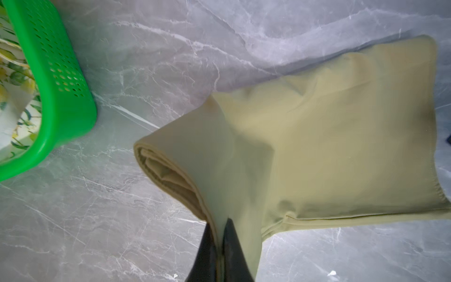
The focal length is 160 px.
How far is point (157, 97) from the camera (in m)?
0.241
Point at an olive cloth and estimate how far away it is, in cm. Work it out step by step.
Pixel: (307, 150)
Edges: (278, 78), (323, 227)
Apparent size = √((323 − 278)² + (227 − 78)²) = 156 px
Actual size ≈ 21.7 cm
Depth = focal length × actual size / apparent size = 160 × 21.7 / 156 = 22.3 cm
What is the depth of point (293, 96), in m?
0.221
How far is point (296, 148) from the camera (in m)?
0.231
